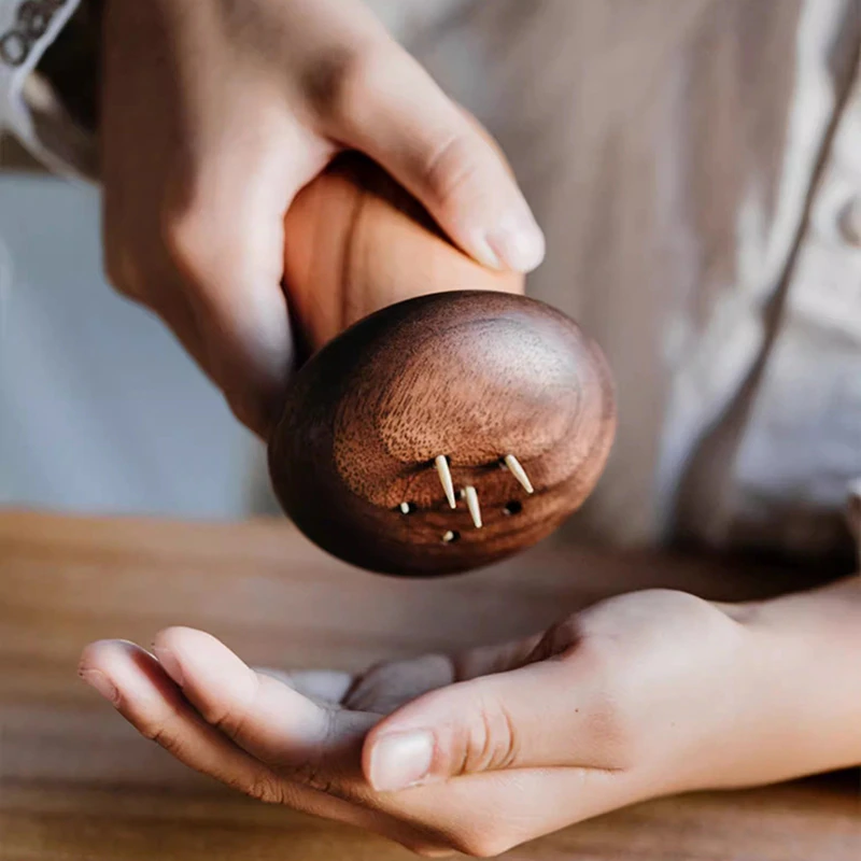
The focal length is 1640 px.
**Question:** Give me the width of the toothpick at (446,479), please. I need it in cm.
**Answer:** 0.2 centimeters

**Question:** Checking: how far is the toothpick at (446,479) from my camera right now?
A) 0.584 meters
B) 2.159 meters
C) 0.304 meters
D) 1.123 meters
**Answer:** C

